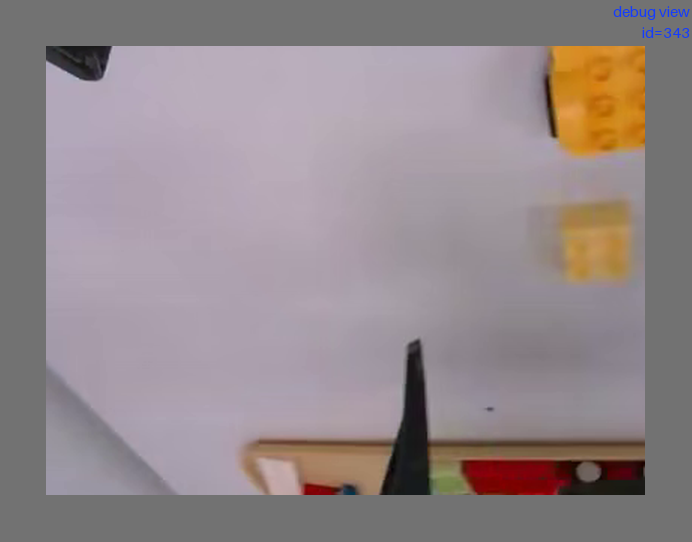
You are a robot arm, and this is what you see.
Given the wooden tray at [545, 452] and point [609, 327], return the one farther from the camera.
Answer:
The wooden tray at [545, 452].
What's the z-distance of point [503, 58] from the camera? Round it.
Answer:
Approx. 24 centimeters.
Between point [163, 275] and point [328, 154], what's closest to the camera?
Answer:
Point [328, 154].
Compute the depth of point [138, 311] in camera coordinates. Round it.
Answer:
Approx. 43 centimeters.
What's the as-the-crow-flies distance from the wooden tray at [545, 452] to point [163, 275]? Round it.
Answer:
Approx. 30 centimeters.
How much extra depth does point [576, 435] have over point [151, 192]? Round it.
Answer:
Approx. 8 centimeters.
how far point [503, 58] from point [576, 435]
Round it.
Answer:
Approx. 30 centimeters.
